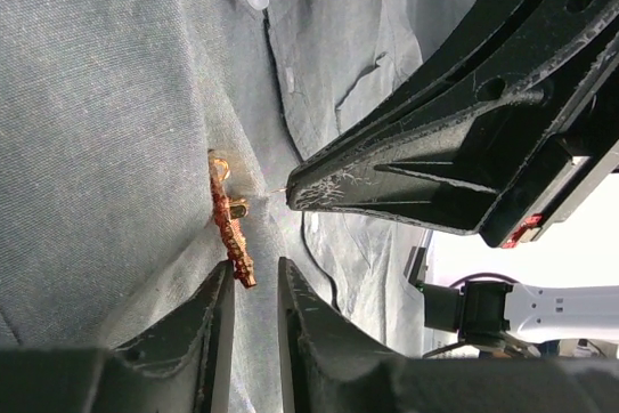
Give the straight-line distance between the brooch @ x=231, y=223 and the tool tip. Answer: about 18 mm
